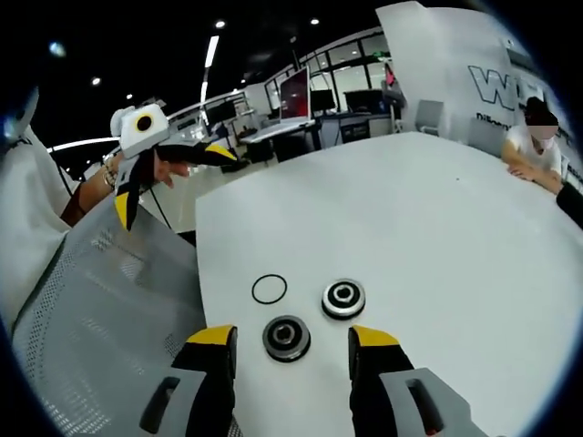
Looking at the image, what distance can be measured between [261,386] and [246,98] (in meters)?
6.085

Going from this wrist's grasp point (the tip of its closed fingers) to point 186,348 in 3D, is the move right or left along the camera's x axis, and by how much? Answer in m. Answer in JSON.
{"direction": "left", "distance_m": 0.056}

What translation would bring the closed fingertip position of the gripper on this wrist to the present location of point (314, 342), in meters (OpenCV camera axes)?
(0.016, 0.039, 0.030)

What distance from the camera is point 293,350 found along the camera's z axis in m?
0.138

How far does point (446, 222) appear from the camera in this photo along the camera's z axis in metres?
0.236

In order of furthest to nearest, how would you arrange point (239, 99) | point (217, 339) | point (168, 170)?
point (239, 99)
point (168, 170)
point (217, 339)

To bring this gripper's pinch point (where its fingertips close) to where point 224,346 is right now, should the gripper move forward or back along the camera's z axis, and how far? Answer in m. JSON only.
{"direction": "back", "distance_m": 0.047}

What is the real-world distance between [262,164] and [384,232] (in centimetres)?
350.6

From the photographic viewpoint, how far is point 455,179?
1.115 feet

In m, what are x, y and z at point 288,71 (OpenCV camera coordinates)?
(-0.129, -4.220, 3.702)

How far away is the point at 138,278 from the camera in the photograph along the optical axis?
0.176 m

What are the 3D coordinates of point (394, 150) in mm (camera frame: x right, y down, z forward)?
(355, -289, 561)

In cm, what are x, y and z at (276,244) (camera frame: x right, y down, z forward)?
(-2.5, 1.7, 28.3)

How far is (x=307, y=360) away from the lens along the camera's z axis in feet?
0.468

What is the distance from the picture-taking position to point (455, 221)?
0.762 ft

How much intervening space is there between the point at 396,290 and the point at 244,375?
17.4cm

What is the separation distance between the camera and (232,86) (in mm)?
4131

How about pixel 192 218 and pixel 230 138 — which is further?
pixel 230 138

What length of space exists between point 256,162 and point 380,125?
2.511m

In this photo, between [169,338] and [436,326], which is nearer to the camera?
[436,326]

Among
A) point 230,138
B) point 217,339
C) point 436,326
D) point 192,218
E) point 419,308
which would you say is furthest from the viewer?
point 230,138

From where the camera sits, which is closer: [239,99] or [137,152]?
[137,152]

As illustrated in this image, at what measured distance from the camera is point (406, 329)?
14.1 cm

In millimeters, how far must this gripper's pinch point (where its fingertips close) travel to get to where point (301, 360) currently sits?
55

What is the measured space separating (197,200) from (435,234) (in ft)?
1.939

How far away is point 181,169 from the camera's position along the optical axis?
250 mm

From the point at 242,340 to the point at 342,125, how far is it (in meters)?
2.234
